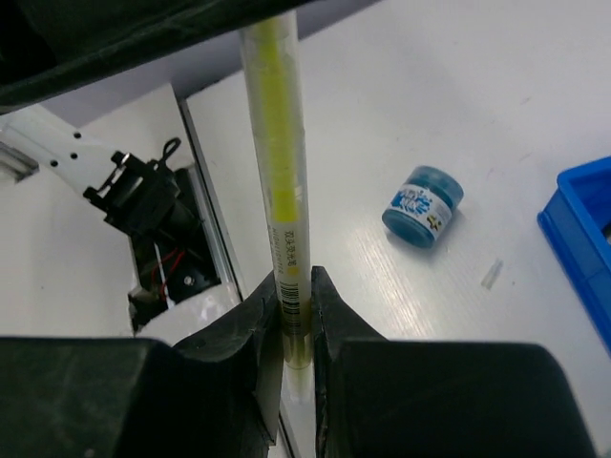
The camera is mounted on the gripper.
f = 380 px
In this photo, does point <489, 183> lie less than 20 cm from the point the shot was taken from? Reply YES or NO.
NO.

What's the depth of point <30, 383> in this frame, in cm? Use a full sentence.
The estimated depth of point <30, 383> from the camera is 3.2 cm.

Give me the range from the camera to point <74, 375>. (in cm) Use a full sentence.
Looking through the camera, point <74, 375> is about 3.2 cm away.

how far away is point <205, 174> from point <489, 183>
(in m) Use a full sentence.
From point <489, 183> to point <205, 174> it is 0.395 m.

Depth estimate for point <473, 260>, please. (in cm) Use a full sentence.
The z-distance from the camera to point <473, 260> is 41.7 cm.

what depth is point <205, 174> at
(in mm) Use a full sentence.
The distance from the camera to point <205, 174> is 569 mm.

